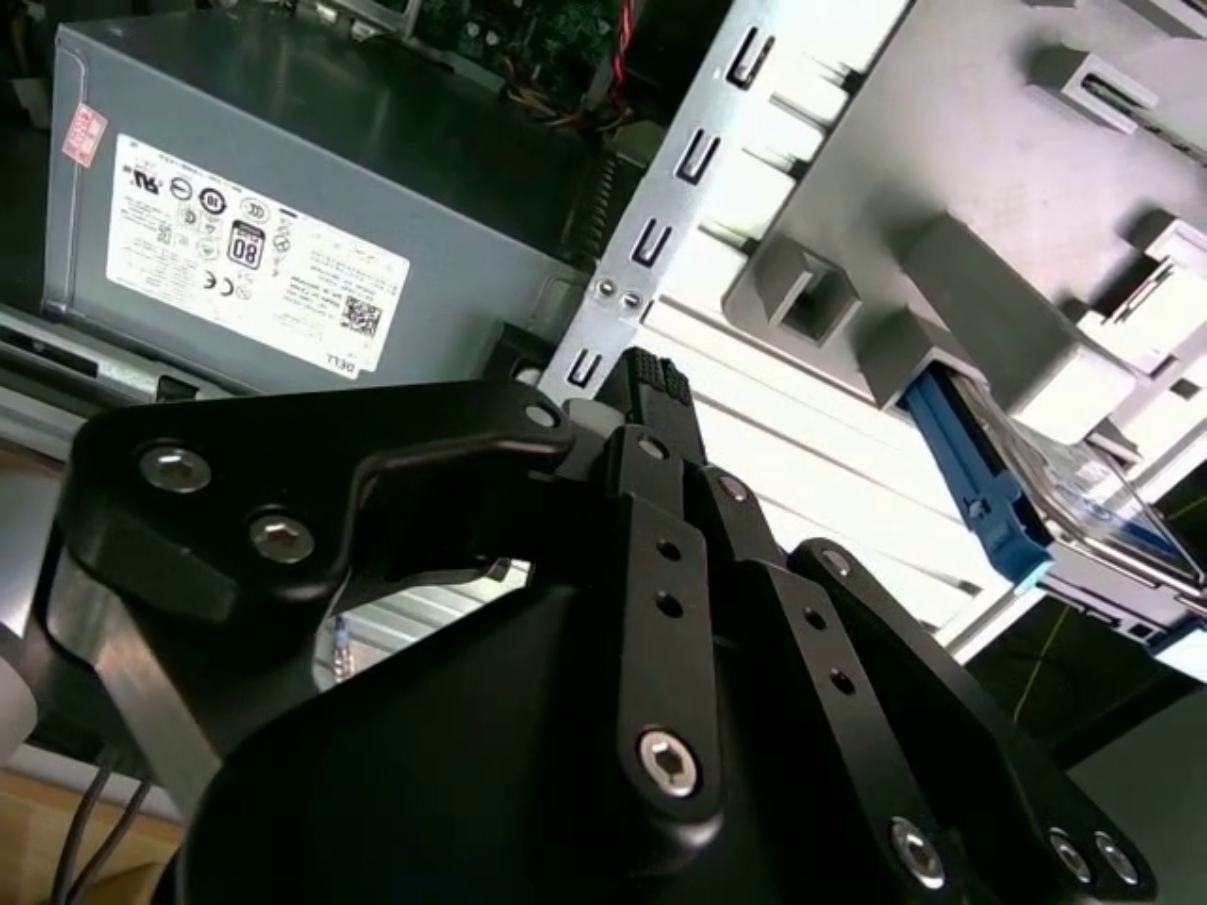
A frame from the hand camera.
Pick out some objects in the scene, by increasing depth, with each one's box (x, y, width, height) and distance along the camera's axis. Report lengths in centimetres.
gray power supply unit: [43, 4, 596, 388]; 19.2 cm
green circuit board: [415, 0, 205, 109]; 29.1 cm

